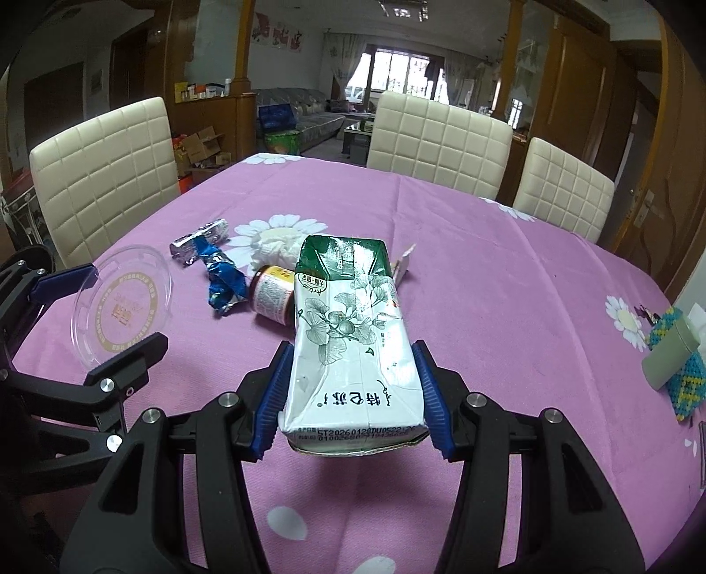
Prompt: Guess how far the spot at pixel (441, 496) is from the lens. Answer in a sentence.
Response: The spot at pixel (441, 496) is at a depth of 13.3 cm.

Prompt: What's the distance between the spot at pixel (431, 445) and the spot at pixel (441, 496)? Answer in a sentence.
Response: distance from the spot at pixel (431, 445) to the spot at pixel (441, 496) is roughly 4.0 cm

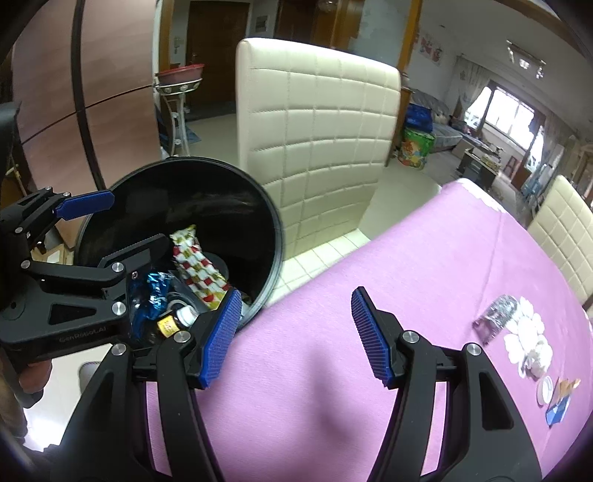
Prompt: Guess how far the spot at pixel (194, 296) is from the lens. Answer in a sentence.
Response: The spot at pixel (194, 296) is at a depth of 33.6 cm.

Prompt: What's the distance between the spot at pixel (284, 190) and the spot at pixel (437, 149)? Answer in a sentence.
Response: distance from the spot at pixel (284, 190) to the spot at pixel (437, 149) is roughly 345.1 cm

